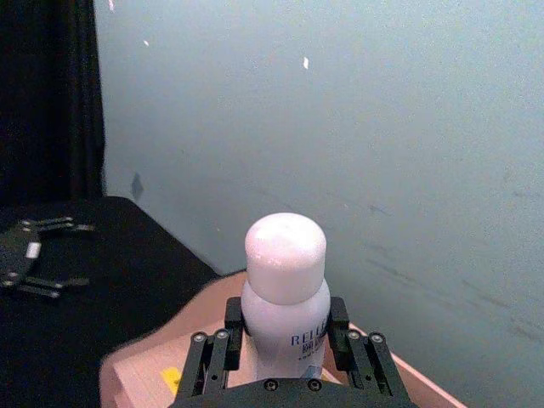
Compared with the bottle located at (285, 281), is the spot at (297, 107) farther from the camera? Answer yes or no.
yes

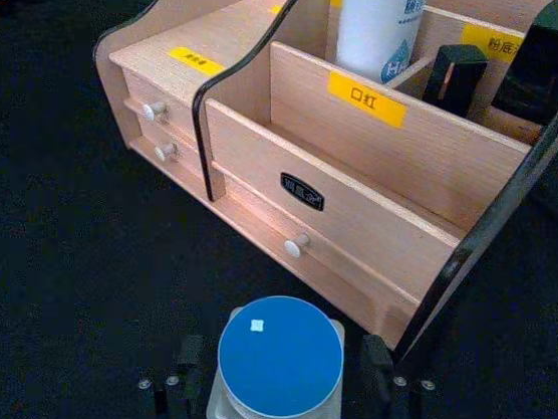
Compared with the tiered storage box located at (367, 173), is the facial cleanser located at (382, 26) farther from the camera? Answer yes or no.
no

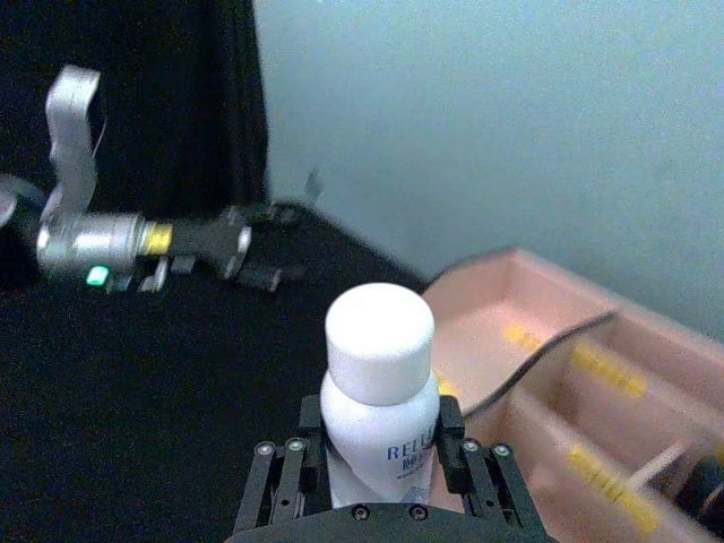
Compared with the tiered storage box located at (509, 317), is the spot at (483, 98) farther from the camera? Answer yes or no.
yes

